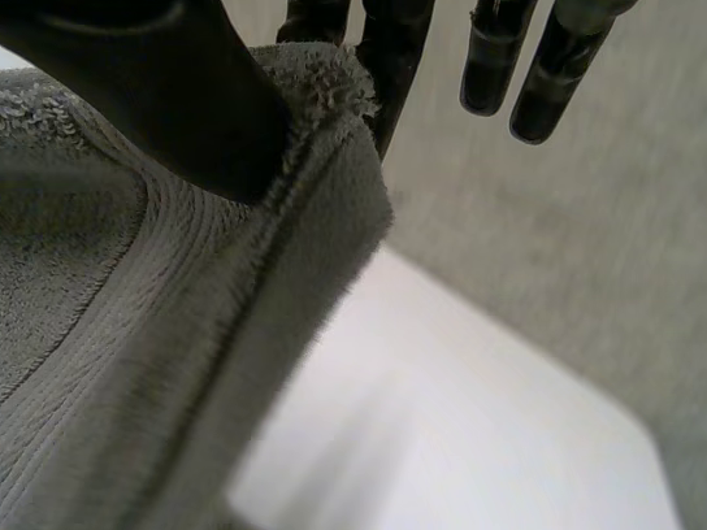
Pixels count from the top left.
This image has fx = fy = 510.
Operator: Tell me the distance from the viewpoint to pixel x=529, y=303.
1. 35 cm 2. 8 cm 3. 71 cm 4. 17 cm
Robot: 3
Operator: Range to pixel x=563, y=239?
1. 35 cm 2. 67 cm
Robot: 2
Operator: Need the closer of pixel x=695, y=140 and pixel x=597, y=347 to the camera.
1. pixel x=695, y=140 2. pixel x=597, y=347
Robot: 1
